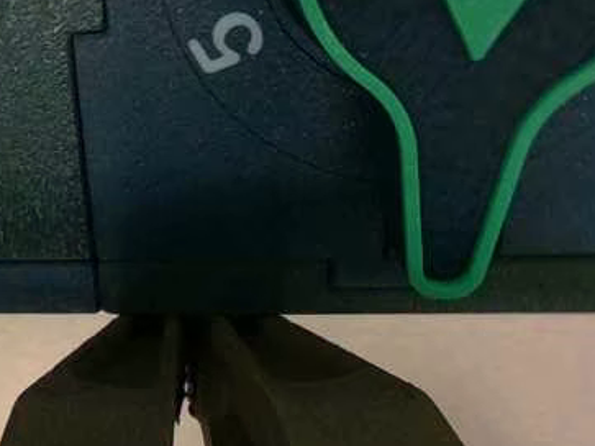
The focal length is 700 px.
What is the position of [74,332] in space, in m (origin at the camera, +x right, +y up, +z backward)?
(-0.073, -0.036, -0.224)

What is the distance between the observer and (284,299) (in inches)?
4.43

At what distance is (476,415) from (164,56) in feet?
0.628

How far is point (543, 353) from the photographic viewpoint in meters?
0.238

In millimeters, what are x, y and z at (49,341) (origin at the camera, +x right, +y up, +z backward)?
(-82, -40, -224)

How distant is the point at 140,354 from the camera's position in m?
0.095

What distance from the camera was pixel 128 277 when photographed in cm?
10.8

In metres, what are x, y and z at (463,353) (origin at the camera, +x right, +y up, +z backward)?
(0.049, -0.040, -0.236)

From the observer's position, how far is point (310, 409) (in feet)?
0.279

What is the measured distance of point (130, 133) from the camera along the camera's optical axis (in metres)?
0.096

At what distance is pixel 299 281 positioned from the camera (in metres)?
0.111

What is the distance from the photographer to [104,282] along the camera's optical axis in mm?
109

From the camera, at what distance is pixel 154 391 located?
86mm
